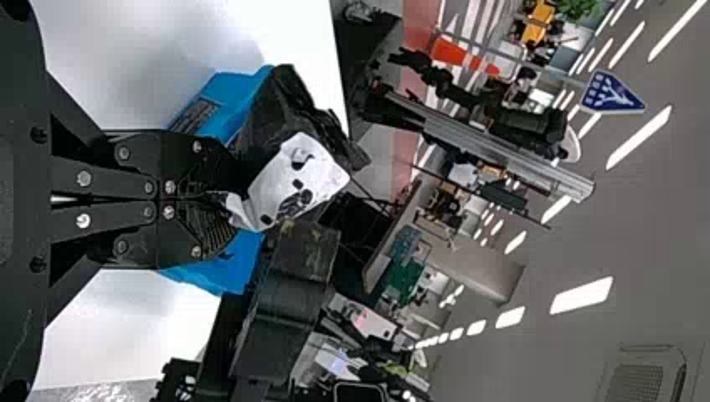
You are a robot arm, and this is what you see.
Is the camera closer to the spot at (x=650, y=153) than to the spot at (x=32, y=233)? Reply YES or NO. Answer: NO
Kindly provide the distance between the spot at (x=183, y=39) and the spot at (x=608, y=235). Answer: 5.07m
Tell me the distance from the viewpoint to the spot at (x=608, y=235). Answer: 4.26m
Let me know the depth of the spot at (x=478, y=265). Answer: 6.83m
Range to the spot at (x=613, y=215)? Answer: 4.40m
